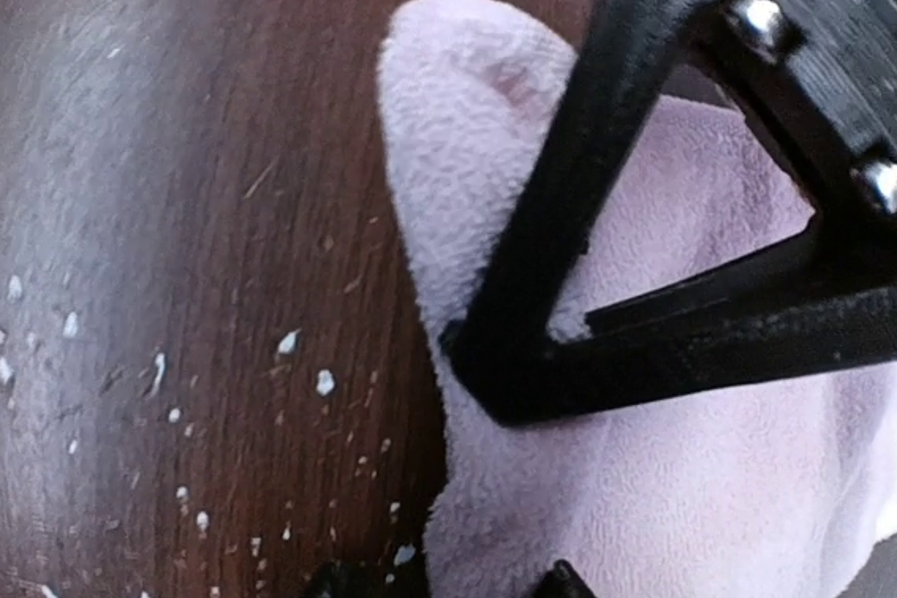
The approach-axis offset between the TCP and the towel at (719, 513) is 0.018 m.
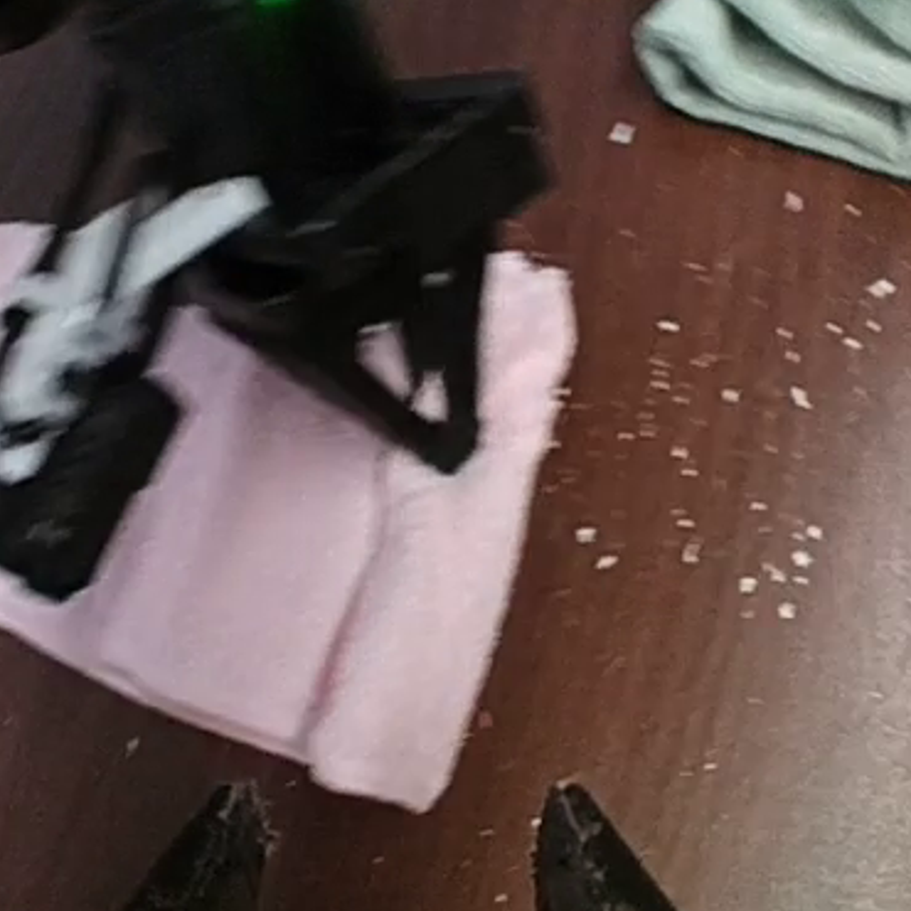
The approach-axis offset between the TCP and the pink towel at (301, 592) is 0.135 m.
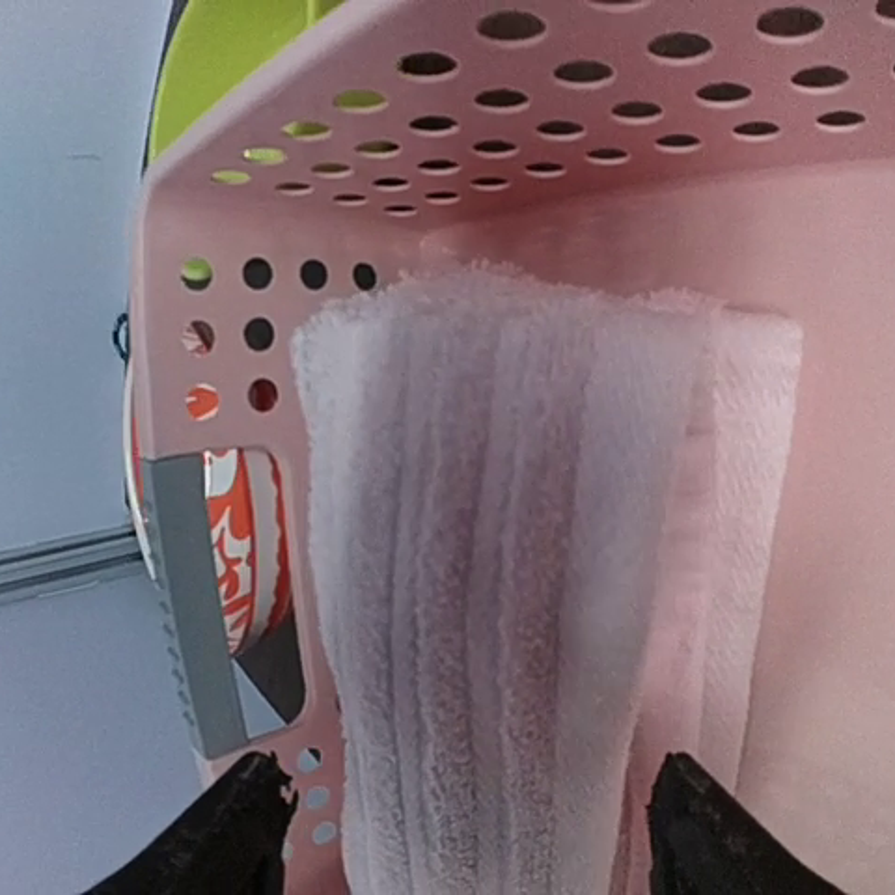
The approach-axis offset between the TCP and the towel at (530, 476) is 0.019 m.
